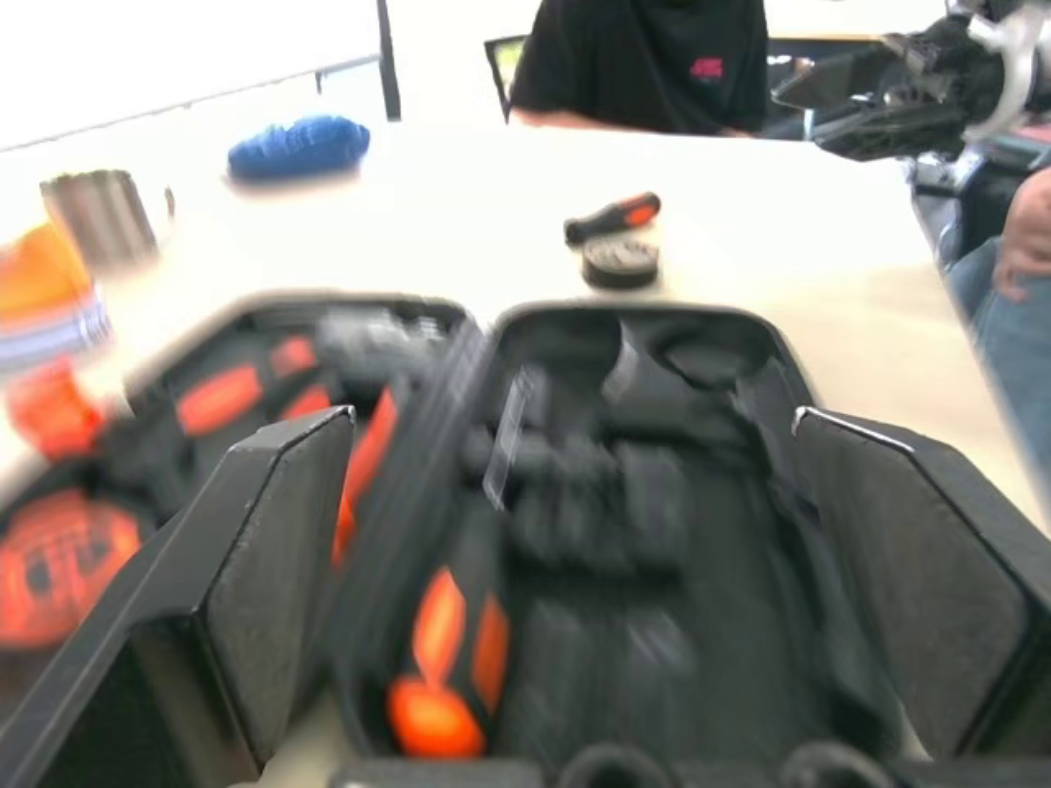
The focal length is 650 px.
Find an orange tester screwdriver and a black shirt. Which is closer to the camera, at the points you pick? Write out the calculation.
Orange tester screwdriver: pixel (444, 701), depth ≈ 16.7 cm
Black shirt: pixel (677, 66), depth ≈ 103.3 cm
Depths: 16.7 < 103.3
Closer: orange tester screwdriver
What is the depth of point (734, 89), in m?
1.081
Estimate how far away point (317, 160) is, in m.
0.672
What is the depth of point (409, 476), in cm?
23.5
